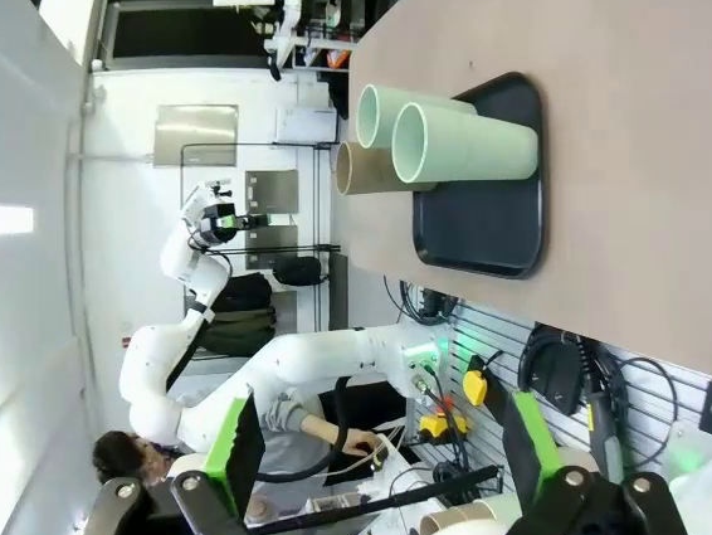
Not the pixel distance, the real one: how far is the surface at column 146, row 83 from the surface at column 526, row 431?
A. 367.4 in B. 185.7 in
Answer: B
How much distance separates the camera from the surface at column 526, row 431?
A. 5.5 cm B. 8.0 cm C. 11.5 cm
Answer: C
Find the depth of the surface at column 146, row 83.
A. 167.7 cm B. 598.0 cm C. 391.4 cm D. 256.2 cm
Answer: C
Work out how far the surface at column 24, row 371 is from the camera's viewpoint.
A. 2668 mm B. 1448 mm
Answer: A
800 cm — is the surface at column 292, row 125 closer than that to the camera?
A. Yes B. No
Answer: A
